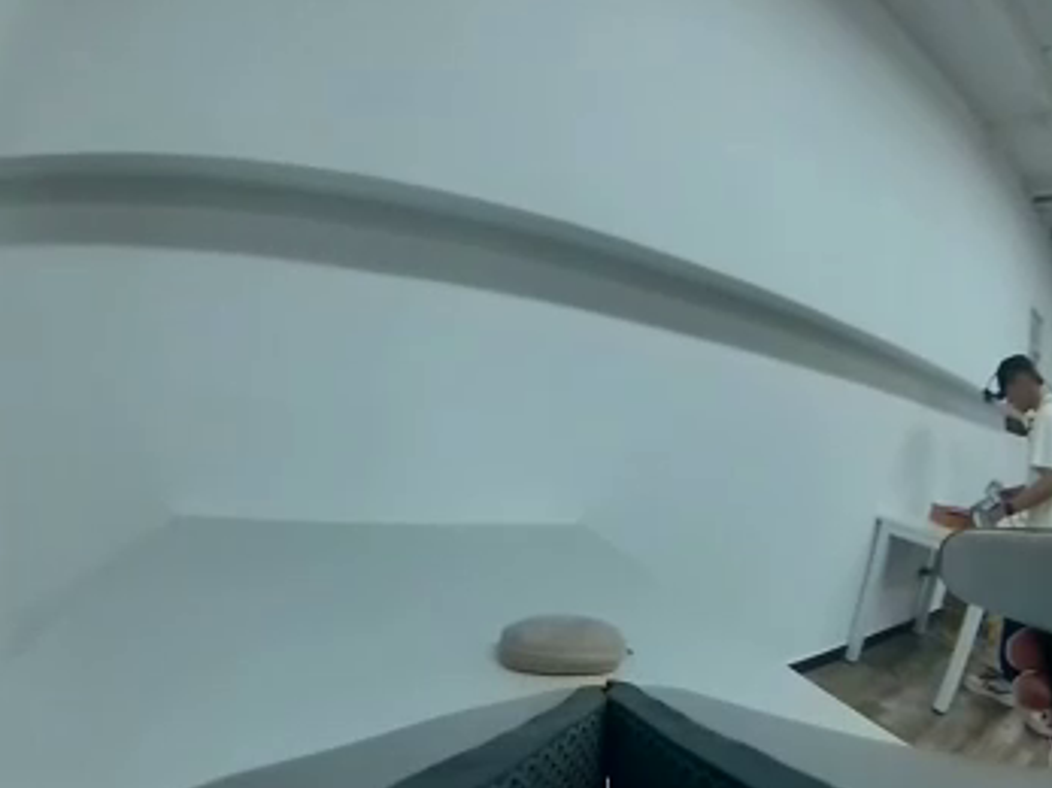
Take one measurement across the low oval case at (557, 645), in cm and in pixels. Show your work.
Real size: about 18.2 cm
Edges: (495, 645), (626, 645)
Size in the image = 626 - 495 = 131 px
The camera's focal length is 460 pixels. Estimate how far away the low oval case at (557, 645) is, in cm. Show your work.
Distance from the camera = focal length * real size / size in the image = 460 * 18.2 / 131 = 63.9 cm
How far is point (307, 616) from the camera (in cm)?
63.3
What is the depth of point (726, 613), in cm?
172.0
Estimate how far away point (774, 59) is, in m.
1.228
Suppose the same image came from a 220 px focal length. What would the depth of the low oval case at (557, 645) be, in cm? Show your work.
Distance from the camera = focal length * real size / size in the image = 220 * 18.2 / 131 = 30.6 cm
